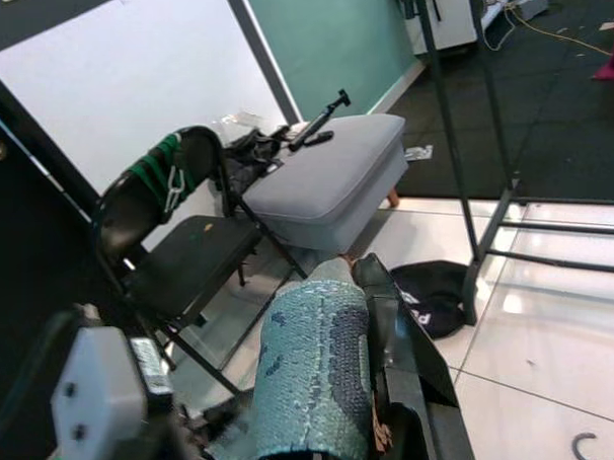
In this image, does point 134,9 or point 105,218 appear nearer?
point 105,218

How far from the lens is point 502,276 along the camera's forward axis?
1.092 meters

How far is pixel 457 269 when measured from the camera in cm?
112.5

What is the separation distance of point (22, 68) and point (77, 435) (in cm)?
122.3

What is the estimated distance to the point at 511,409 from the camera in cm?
85.2

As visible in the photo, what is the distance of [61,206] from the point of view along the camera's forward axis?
1233 mm

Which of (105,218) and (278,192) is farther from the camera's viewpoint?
(278,192)

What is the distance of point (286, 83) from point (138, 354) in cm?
159.1

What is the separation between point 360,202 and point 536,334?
0.563 m

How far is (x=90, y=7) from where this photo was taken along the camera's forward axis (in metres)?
1.133

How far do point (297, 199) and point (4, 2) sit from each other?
88.0cm

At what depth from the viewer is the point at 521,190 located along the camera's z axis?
1256mm

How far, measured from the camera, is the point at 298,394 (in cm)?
6.3

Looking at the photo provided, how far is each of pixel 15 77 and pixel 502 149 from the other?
1.272 metres

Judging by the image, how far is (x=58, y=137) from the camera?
3.673ft

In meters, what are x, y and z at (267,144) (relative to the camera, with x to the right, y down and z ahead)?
(-0.132, -0.290, 1.384)

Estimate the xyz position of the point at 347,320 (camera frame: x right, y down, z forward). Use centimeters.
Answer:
(0.7, 1.6, 7.1)

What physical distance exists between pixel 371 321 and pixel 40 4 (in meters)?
1.353

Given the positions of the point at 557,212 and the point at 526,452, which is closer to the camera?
the point at 526,452

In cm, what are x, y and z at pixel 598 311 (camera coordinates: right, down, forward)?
(64.6, 18.1, 91.5)

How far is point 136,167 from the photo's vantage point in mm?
852
